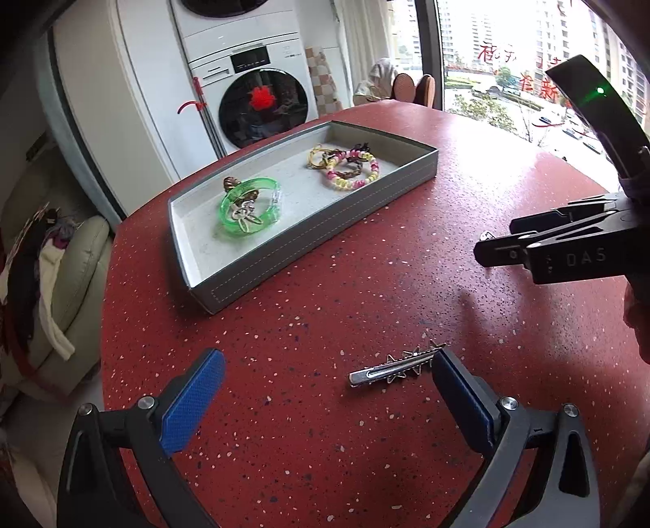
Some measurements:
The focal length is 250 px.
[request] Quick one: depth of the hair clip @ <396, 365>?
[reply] 5.3 in.
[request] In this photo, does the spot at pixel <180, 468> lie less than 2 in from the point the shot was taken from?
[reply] No.
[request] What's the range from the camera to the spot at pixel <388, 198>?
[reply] 9.3 in.
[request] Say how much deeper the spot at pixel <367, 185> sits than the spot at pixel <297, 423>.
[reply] 3.0 in.
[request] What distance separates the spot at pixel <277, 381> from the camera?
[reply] 5.9 in.
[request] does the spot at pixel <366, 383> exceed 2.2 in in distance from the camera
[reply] Yes.
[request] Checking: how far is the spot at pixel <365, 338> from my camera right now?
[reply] 6.2 in.
